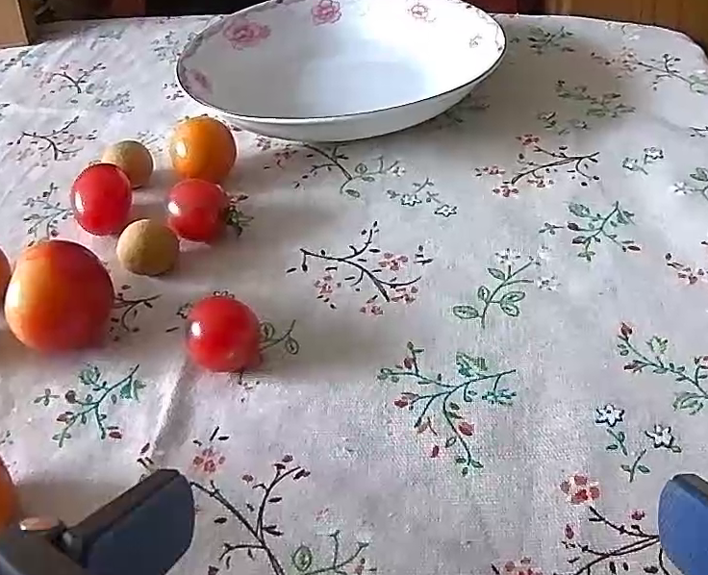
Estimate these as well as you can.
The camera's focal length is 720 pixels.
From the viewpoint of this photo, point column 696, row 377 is 226 millimetres away.
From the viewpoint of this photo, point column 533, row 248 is 289 millimetres away.
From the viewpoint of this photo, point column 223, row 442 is 231 millimetres away.
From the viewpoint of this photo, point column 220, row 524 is 207 millimetres away.
